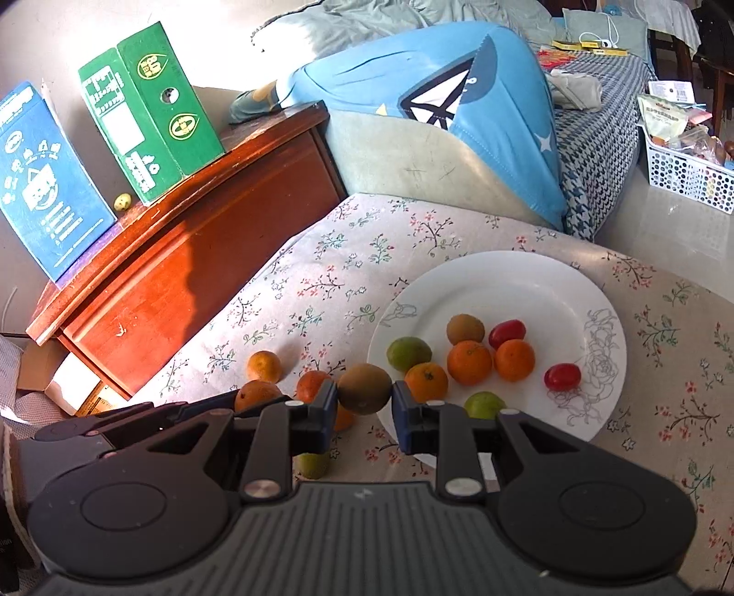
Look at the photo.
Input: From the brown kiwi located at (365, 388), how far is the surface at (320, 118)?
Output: approx. 0.425 m
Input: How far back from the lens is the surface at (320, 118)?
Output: approx. 0.432 m
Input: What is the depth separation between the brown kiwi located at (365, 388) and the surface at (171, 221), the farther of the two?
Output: approx. 0.216 m
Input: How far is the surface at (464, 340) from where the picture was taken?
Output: approx. 0.250 m
